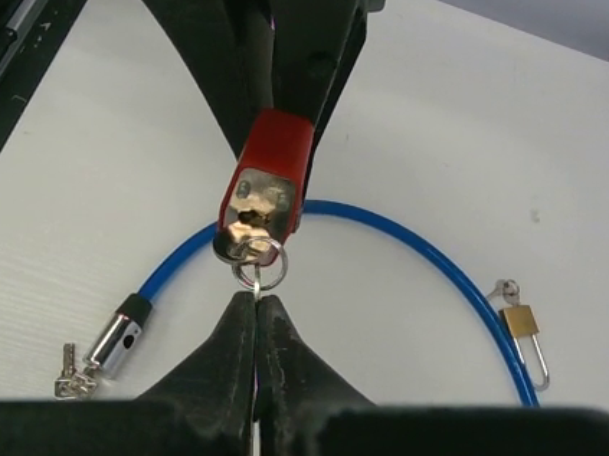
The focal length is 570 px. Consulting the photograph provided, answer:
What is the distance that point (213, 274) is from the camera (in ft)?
1.484

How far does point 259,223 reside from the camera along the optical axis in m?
0.145

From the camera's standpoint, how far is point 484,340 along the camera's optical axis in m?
0.498

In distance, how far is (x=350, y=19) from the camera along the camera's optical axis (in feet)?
0.436

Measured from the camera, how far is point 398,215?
53.6 centimetres

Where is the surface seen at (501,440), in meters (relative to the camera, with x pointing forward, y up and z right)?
(0.033, -0.012, 0.011)

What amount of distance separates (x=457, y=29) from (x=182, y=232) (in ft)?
1.447

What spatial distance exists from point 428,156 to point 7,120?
1.310ft

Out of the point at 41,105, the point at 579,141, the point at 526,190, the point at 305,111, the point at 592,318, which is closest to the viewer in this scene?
the point at 305,111

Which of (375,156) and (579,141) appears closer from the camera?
(375,156)

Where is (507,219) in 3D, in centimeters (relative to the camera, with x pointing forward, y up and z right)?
(57.4, 0.8, 19.9)

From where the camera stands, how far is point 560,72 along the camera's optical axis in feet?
2.343

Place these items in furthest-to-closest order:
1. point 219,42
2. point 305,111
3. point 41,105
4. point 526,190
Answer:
point 526,190, point 41,105, point 305,111, point 219,42

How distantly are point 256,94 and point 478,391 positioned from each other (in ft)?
1.271

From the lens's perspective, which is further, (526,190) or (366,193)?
(526,190)

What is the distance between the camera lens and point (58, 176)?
453 millimetres

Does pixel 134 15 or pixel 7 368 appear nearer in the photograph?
pixel 7 368

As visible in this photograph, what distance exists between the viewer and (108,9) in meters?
0.555

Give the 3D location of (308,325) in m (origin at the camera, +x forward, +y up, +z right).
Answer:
(0.455, -0.079, 0.003)

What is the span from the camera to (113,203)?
456 mm

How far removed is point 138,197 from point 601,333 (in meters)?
0.437

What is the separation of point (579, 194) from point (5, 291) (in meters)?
0.563

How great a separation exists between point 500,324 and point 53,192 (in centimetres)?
39.5
